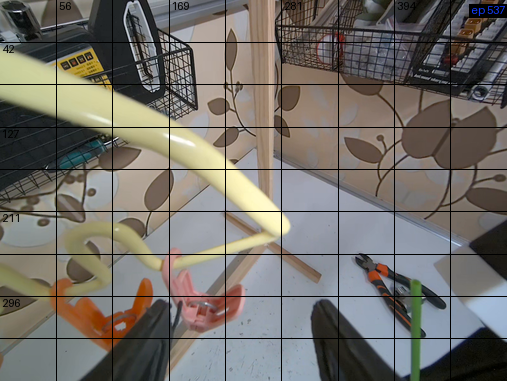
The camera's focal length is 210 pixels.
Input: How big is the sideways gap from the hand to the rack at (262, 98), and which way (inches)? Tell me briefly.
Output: Close to 1.0 inches right.
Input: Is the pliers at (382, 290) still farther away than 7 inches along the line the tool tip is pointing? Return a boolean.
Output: True
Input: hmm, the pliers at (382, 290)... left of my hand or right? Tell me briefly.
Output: Right, that's it.
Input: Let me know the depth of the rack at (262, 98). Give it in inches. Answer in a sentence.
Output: The depth is 10.5 inches.
